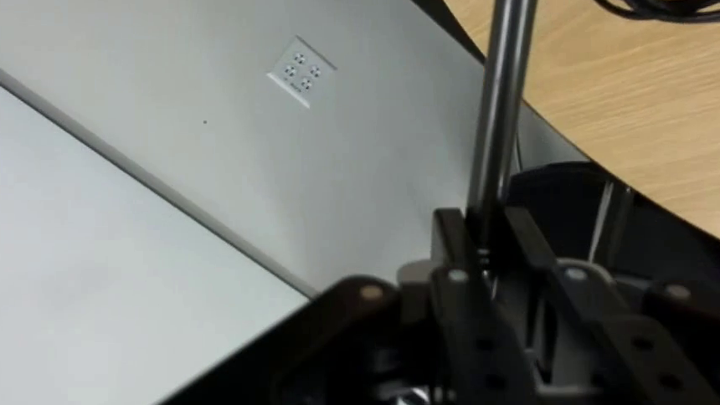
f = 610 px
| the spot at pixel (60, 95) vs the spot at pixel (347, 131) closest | the spot at pixel (60, 95) |
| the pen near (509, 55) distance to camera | 14.2 cm |
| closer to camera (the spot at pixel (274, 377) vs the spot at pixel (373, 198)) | the spot at pixel (274, 377) |
